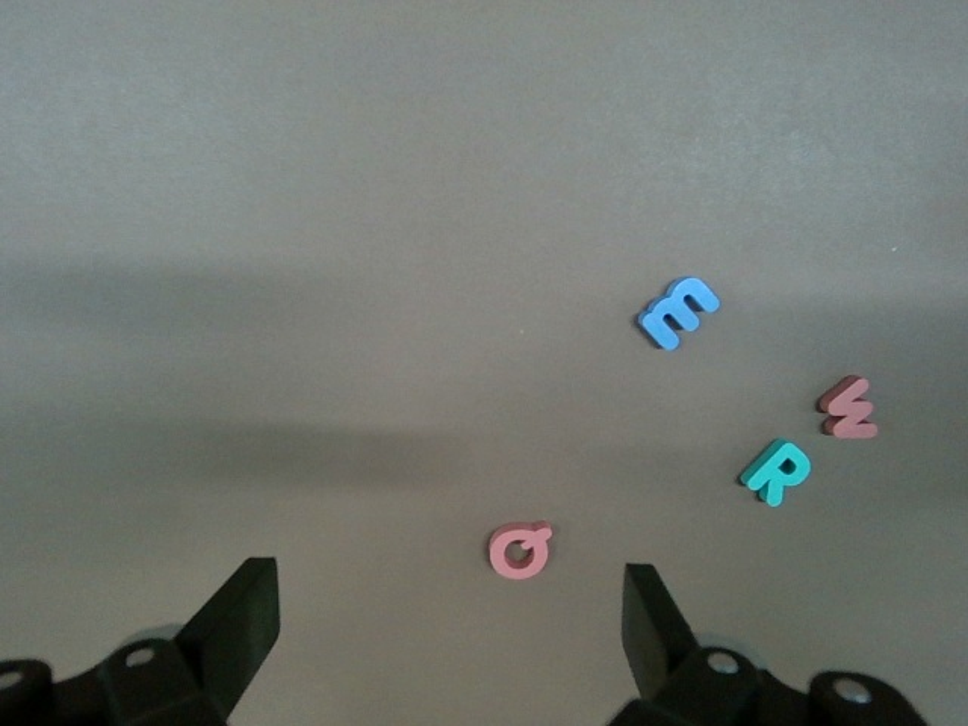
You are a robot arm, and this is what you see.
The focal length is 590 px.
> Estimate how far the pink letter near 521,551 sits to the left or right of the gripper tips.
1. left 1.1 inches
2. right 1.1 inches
2. right 1.1 inches
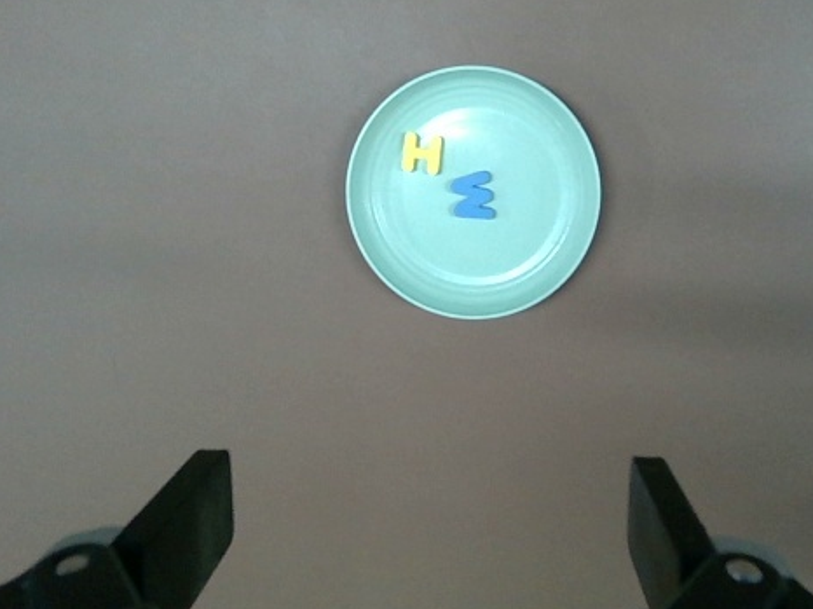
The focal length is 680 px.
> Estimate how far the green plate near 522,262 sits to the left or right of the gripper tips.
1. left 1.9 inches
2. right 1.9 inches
2. right 1.9 inches
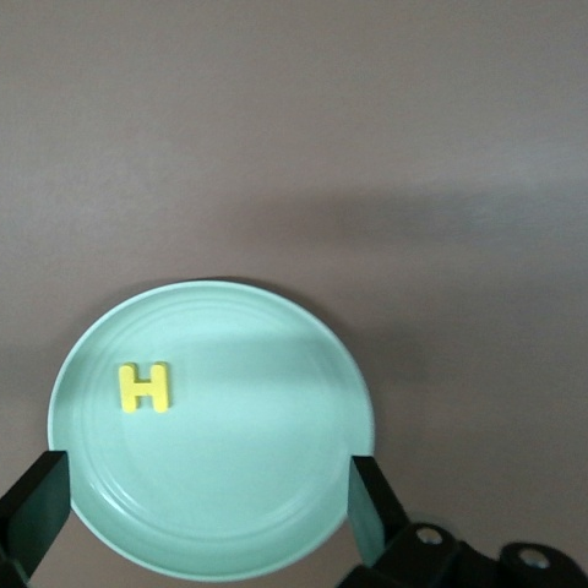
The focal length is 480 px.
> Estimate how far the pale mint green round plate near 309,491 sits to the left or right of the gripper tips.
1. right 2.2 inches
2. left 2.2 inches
1. right 2.2 inches
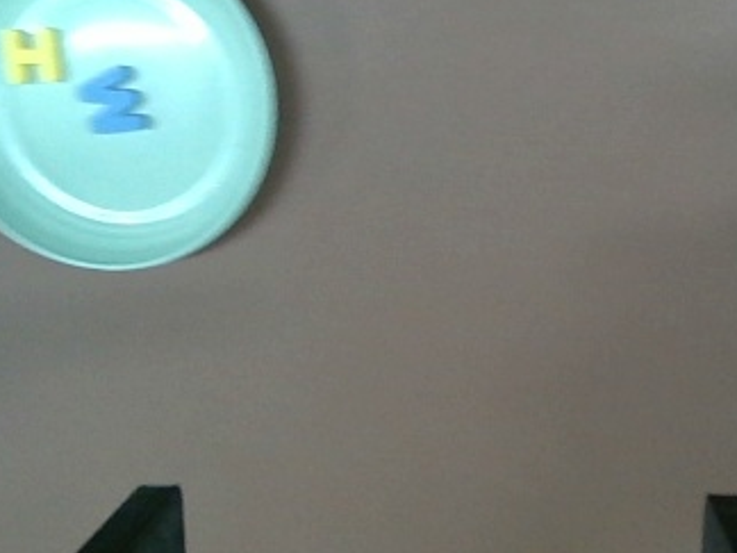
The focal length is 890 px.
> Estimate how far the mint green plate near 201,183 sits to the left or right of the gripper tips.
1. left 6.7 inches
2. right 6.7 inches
1. left 6.7 inches
